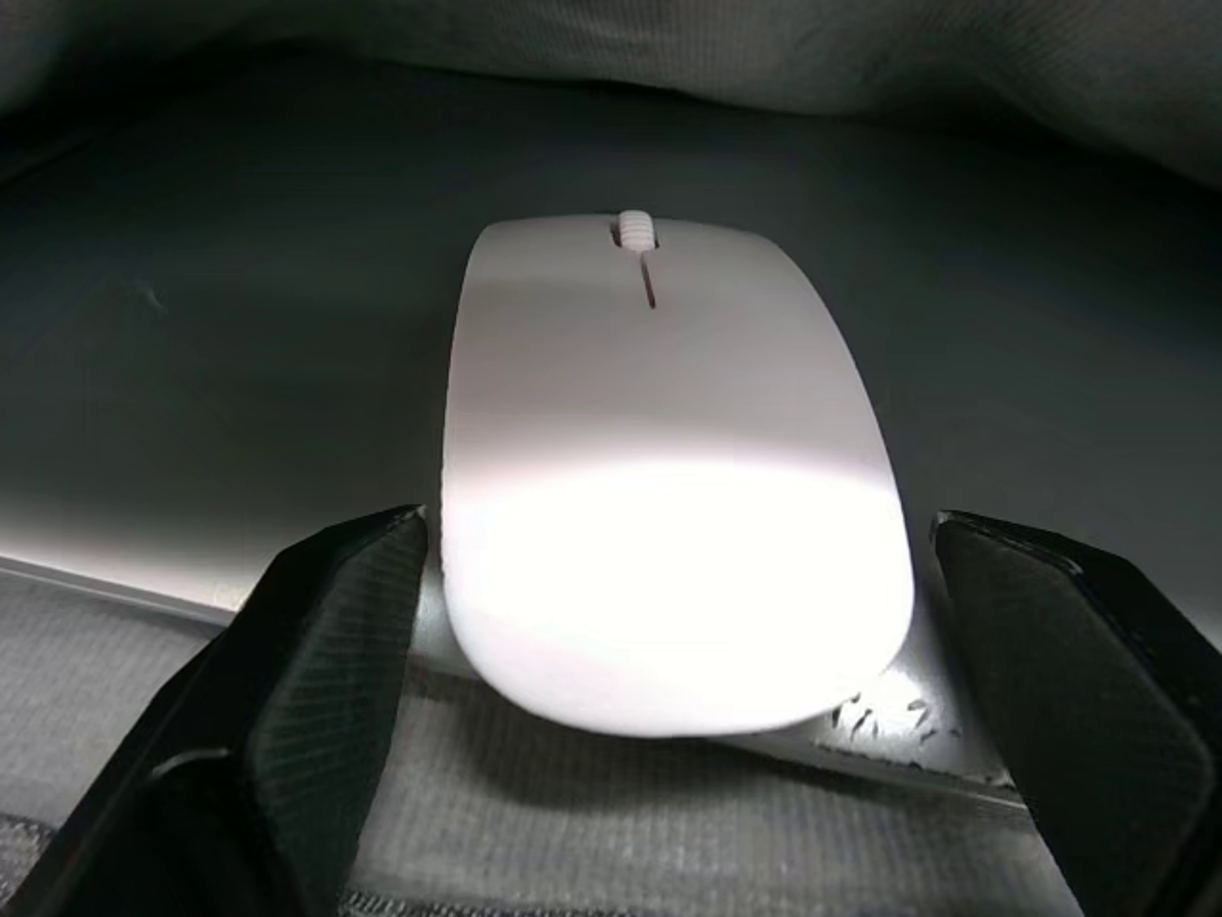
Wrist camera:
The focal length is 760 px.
So how far away from us is the mouse in this picture?
(a) 21 mm
(b) 87 mm
(c) 178 mm
(d) 43 mm
(b)
Quick one: is the mouse under 90 mm wide?
(a) Yes
(b) No
(a)
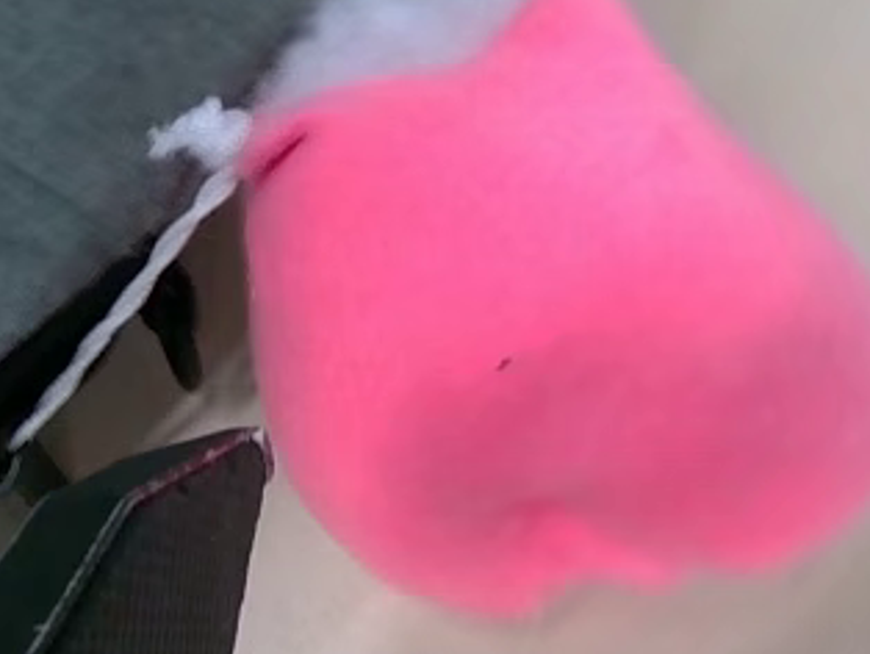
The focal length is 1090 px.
So how far away from us is the fuzzy pink toy in this picture?
(a) 120 mm
(b) 55 mm
(a)
Quick one: is the fuzzy pink toy under 200 mm wide?
(a) Yes
(b) No
(a)
